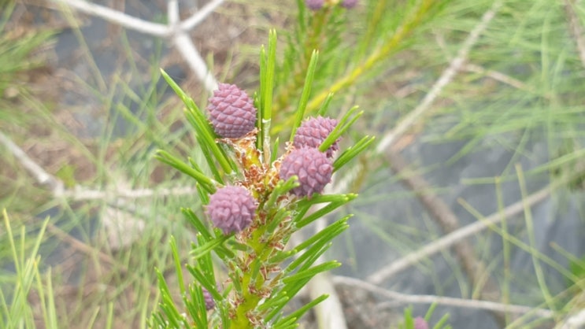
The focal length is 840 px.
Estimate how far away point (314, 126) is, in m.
0.21
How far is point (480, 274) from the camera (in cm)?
56.1
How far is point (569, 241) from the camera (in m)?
0.60
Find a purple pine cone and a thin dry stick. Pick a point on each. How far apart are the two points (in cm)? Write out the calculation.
Purple pine cone: at (231, 112), depth ≈ 21.6 cm
Thin dry stick: at (442, 299), depth ≈ 40.8 cm
Gap across the image ≈ 11.8 cm
Depth gap = 40.8 - 21.6 = 19.2 cm
Distance = √(gap across the image² + depth gap²) = √(11.8² + 19.2²) = 22.5 cm
